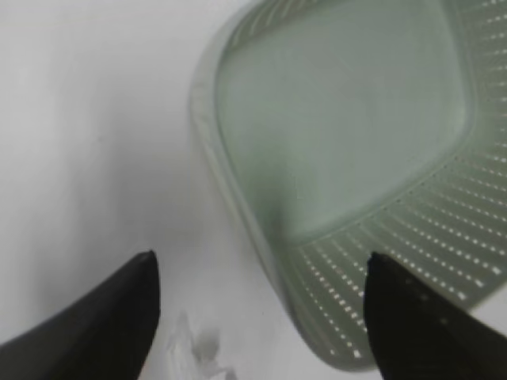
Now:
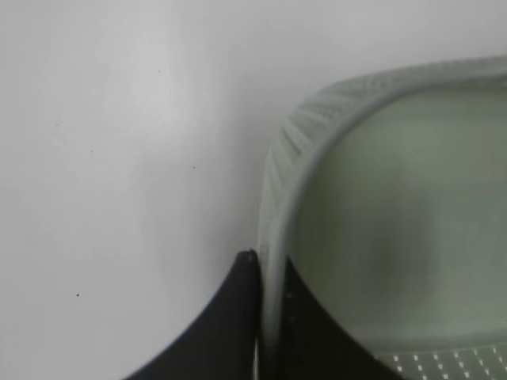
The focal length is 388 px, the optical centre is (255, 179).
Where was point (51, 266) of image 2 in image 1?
out of view
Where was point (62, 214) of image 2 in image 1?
out of view
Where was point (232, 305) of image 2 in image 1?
on the gripper
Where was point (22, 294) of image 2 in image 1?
out of view
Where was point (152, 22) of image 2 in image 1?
out of view
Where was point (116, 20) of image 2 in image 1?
out of view
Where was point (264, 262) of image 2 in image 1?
on the gripper
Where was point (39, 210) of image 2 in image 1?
out of view
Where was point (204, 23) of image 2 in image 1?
out of view
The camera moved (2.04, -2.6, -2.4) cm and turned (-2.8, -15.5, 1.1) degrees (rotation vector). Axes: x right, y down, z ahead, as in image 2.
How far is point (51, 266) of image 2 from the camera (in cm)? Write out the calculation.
In image 1: out of view, so can't triangulate
Depth by eye ≈ 22.6 cm
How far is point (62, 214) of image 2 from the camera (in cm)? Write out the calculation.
In image 1: out of view, so can't triangulate
Depth by eye ≈ 22.0 cm
